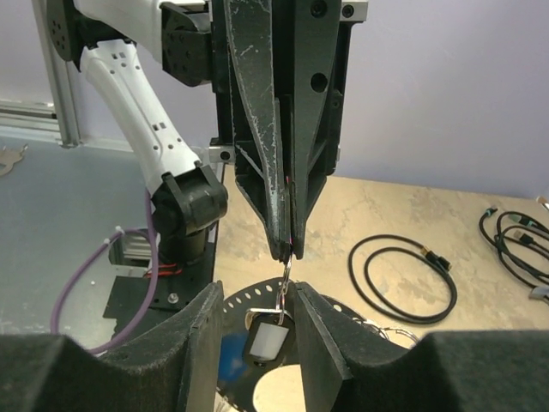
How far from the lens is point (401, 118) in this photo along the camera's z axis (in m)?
0.745

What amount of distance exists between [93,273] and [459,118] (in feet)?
2.353

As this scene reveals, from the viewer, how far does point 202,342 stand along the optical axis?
0.291 feet

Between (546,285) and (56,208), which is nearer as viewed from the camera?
(56,208)

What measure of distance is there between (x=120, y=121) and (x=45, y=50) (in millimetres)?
294

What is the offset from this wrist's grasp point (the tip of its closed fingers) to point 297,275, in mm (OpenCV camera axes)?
(40, 77, 420)

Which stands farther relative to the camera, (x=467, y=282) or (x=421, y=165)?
(x=421, y=165)

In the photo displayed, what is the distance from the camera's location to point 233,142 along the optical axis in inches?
8.27

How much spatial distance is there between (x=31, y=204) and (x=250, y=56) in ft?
1.815

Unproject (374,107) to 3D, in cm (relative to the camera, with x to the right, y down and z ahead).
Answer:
(19.3, -19.0, 72.7)

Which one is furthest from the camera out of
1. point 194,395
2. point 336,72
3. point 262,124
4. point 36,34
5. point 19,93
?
point 19,93

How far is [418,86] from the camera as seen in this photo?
0.705 meters

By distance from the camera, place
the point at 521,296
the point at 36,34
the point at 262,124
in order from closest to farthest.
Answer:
the point at 262,124 < the point at 521,296 < the point at 36,34

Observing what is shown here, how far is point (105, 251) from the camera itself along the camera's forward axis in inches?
20.86

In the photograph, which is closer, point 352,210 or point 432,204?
point 352,210

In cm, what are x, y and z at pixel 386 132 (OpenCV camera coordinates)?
(22.7, -14.9, 76.3)

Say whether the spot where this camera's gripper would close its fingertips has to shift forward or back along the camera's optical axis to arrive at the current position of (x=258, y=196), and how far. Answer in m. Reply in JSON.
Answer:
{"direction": "forward", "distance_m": 0.052}

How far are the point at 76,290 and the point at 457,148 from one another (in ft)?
2.483

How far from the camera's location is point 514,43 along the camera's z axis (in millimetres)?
664

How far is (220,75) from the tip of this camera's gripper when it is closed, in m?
0.112

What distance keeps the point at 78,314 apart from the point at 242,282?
216 millimetres

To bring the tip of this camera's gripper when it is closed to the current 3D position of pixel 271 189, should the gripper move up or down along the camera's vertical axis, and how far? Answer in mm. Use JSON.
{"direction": "up", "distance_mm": 35}

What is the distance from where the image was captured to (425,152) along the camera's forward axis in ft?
2.619

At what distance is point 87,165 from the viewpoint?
2.212 feet

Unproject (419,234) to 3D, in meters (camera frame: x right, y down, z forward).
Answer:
(0.266, 0.053, 0.691)

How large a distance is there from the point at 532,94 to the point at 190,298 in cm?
73.5

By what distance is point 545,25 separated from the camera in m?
0.647
